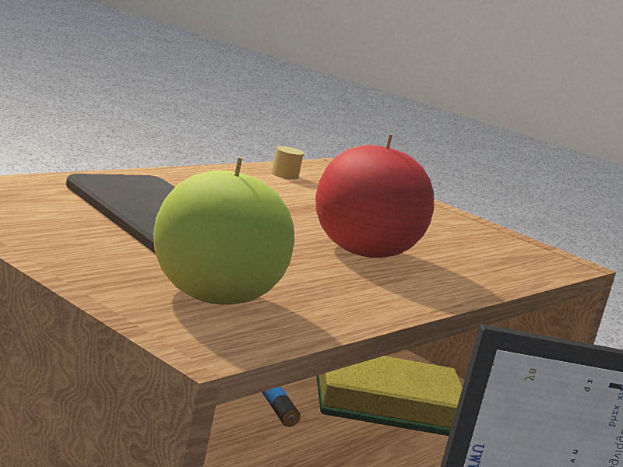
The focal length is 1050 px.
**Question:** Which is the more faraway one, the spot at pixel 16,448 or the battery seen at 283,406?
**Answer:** The battery seen at 283,406.

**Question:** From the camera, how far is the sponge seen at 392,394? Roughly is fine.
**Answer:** 0.77 meters.

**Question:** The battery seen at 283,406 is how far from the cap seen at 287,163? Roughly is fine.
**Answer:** 0.22 meters.

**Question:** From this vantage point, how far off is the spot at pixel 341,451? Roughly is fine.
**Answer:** 0.72 meters.

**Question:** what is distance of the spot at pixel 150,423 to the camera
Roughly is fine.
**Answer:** 0.50 meters.

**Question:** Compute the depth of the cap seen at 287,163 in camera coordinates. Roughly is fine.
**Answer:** 0.87 meters.

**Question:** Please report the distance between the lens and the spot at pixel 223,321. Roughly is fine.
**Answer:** 0.55 meters.

